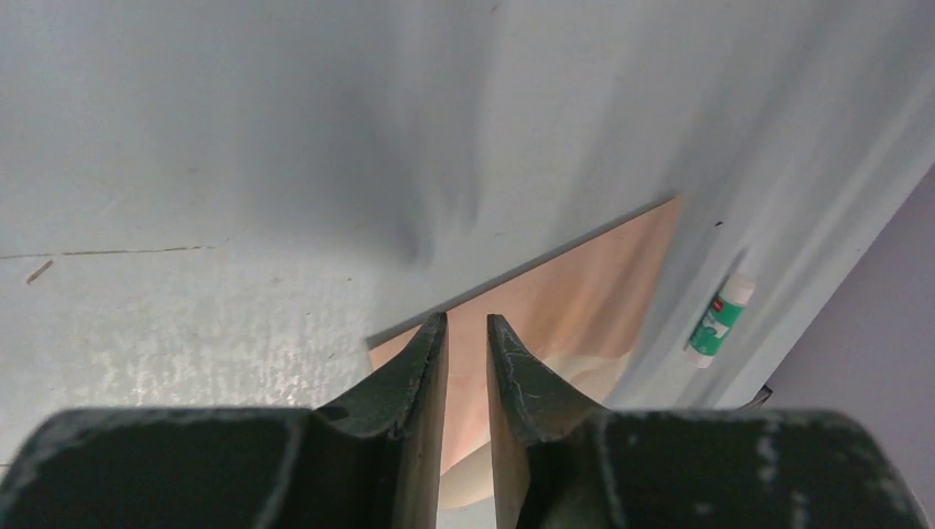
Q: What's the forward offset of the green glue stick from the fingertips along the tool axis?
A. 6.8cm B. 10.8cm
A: B.
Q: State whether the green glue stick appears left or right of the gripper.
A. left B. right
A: B.
